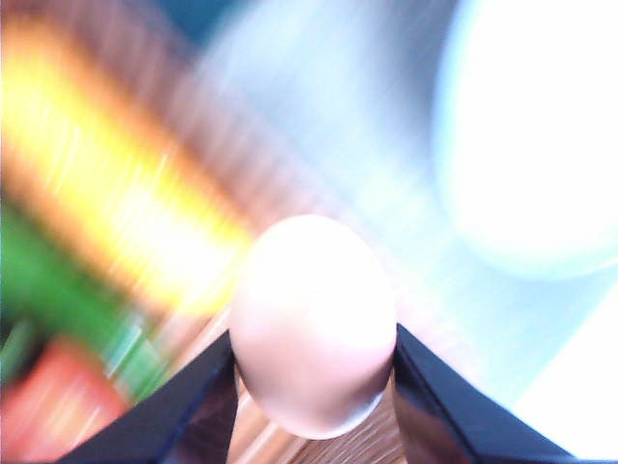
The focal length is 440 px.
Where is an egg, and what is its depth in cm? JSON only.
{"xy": [315, 323], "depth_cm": 9.5}
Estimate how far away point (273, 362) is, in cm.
10.0
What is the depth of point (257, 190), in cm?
25.6
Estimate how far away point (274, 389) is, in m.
0.102
